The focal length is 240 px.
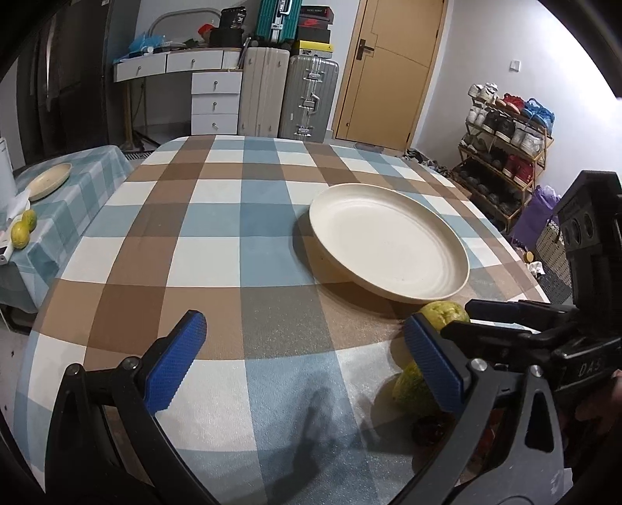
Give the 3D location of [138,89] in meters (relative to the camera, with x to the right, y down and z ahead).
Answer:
(-1.427, -1.319, 1.342)

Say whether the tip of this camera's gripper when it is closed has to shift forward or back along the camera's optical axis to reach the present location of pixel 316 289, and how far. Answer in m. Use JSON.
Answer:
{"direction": "forward", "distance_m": 0.077}

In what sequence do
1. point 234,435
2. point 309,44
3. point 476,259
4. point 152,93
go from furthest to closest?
point 152,93
point 309,44
point 476,259
point 234,435

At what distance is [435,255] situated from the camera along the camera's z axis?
27.0cm

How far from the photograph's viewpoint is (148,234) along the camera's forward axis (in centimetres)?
21.8

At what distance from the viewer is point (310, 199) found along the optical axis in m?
0.322

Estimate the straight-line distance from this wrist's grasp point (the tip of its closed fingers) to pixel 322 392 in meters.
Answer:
0.068

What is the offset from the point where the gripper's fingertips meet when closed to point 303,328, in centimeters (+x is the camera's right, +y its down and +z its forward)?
(-0.1, 3.1, 4.5)

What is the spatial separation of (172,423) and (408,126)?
9.237 feet

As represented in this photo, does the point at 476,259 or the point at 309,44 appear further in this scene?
the point at 309,44

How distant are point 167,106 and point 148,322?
2.210 meters

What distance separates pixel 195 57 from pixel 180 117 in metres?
0.725

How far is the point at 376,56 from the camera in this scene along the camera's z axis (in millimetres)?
1662

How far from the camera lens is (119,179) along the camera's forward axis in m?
0.647

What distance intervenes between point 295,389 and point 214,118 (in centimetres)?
175.4

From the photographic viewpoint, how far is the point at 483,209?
1.355m

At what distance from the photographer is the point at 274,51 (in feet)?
3.898

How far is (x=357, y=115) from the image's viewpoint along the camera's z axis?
2087 millimetres

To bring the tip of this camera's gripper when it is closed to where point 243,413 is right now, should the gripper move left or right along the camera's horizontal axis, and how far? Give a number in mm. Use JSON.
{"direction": "left", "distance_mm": 38}

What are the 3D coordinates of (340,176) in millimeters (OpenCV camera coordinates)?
(61, -114, 399)

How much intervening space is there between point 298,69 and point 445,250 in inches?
62.32

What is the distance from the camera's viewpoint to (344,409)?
13.0 cm

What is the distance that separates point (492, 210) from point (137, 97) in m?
2.921

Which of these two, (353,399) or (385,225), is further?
(385,225)

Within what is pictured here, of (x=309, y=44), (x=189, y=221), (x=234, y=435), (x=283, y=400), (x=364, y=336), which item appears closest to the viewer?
(x=234, y=435)

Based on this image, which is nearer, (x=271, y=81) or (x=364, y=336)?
(x=364, y=336)

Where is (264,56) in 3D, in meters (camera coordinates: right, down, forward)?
(-0.263, -1.229, 1.203)
